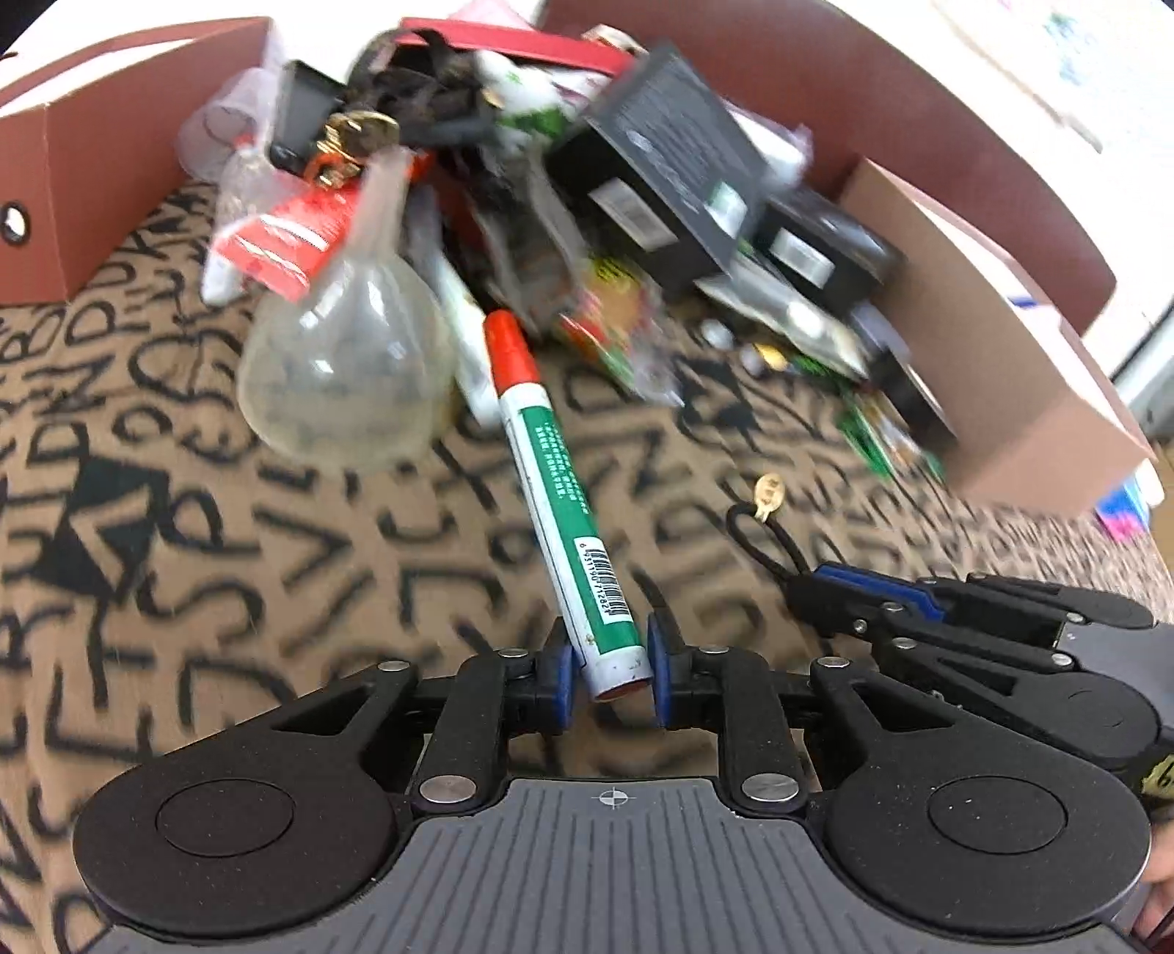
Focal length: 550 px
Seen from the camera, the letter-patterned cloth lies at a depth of 0.139 m.
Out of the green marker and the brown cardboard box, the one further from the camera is the brown cardboard box.
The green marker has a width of 0.015 m.
